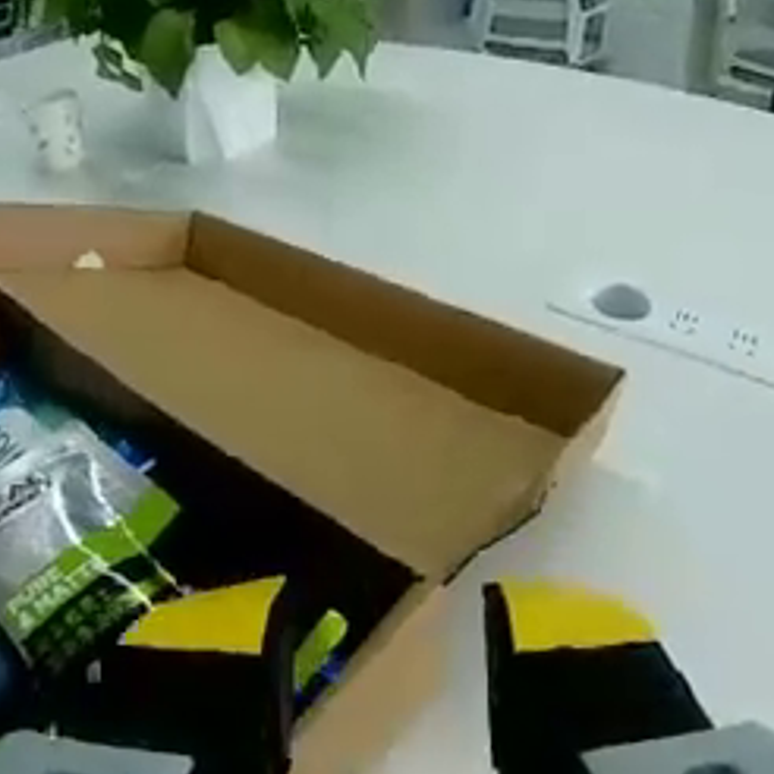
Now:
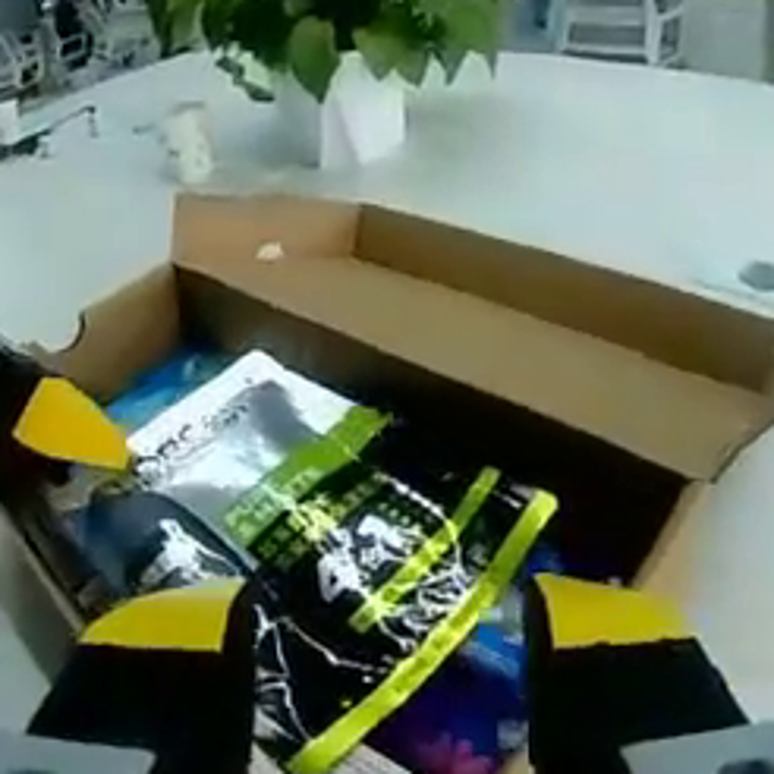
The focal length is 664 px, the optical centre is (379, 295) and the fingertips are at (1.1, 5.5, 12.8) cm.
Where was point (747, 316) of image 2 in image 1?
[576, 358]
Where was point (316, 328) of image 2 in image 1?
[98, 363]
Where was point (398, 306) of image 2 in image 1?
[202, 334]
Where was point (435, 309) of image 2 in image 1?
[245, 337]
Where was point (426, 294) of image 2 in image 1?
[244, 317]
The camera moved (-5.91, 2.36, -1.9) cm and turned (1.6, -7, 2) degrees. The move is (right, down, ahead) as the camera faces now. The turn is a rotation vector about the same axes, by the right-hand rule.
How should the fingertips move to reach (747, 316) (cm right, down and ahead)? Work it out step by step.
In image 1: (576, 358)
Lens distortion: too large to triangulate
Depth ≈ 29.9 cm
Right of the camera ≈ 18.6 cm
Down from the camera ≈ 1.0 cm
From the fingertips = (right, down, depth) - fingertips = (18.6, 1.0, 29.9) - (1.1, 5.5, 12.8) = (17.5, -4.5, 17.1) cm
Would the fingertips close on that exact spot? no
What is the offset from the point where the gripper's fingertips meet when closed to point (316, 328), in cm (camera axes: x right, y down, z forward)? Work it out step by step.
In image 1: (98, 363)
Lens distortion: too large to triangulate
Depth ≈ 28.4 cm
Right of the camera = (x - centre x) * depth / focal length = (316 - 379) * 28.4 / 664 = -2.7 cm
Down from the camera = (y - centre y) * depth / focal length = (328 - 295) * 28.4 / 664 = 1.4 cm
From the fingertips = (right, down, depth) - fingertips = (-2.7, 1.4, 28.4) - (1.1, 5.5, 12.8) = (-3.8, -4.1, 15.6) cm
Would the fingertips close on that exact spot? no
